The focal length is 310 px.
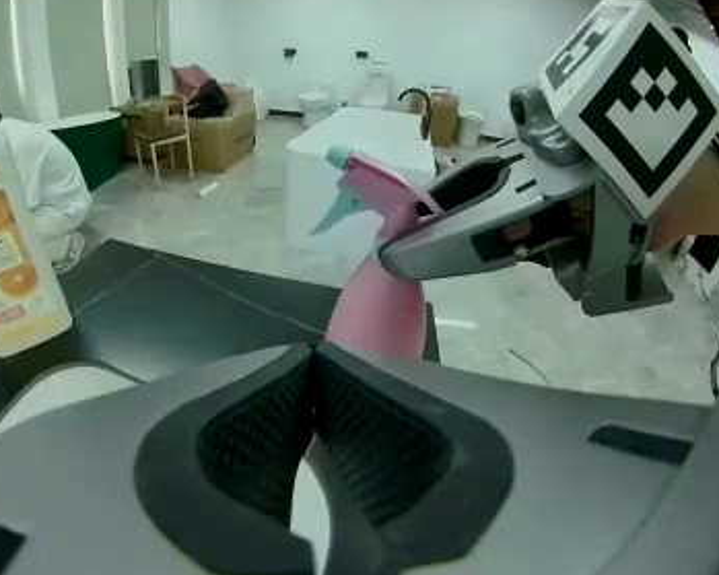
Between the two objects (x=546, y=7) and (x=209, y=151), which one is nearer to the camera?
(x=209, y=151)

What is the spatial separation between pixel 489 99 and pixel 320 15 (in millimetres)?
2691

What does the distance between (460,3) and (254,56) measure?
10.070 feet

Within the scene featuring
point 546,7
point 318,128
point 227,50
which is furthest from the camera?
point 227,50

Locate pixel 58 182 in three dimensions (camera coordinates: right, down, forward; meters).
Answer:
(-1.356, -0.390, 0.953)

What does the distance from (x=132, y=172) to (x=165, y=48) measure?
182.5 cm

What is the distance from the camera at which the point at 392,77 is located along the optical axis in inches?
145.38

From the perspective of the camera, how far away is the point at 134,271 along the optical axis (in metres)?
0.353

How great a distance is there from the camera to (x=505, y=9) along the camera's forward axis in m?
2.920

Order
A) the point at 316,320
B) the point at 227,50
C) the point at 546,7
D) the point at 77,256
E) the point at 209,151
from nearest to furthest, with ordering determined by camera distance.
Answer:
the point at 316,320, the point at 77,256, the point at 209,151, the point at 546,7, the point at 227,50

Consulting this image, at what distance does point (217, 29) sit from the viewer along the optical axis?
3052mm

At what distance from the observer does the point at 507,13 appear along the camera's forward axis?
2955mm

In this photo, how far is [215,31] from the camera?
3026mm

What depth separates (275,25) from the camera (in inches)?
127.15

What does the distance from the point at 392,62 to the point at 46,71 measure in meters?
4.068

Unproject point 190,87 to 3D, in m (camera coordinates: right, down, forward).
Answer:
(-1.967, -2.285, 2.764)

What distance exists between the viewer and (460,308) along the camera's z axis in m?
1.535

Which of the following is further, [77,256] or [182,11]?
[182,11]

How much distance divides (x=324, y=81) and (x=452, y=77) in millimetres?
1845

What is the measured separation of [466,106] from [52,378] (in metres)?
4.860

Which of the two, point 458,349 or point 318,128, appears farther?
point 318,128

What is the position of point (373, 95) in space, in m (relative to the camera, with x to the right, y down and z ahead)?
(0.285, -2.630, 3.796)

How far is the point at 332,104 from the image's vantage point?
3874mm
